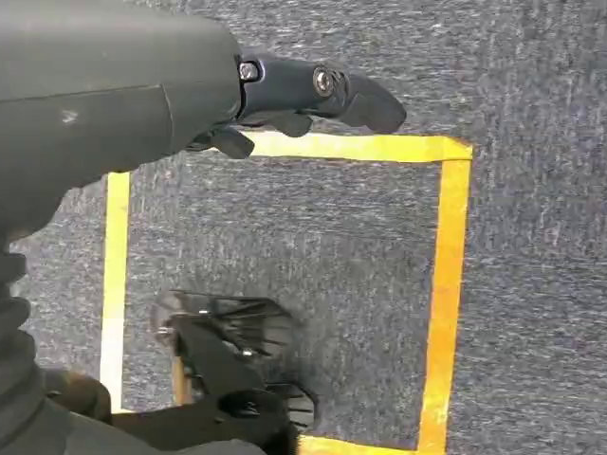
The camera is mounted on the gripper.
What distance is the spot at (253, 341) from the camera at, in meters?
0.406
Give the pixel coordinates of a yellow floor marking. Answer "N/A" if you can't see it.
(450, 283)
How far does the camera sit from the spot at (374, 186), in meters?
0.383
